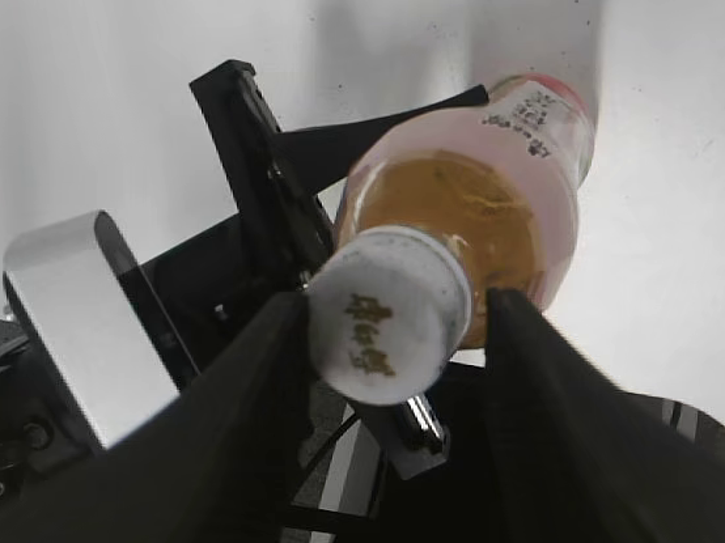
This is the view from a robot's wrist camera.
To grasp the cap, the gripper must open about 2.6 centimetres.
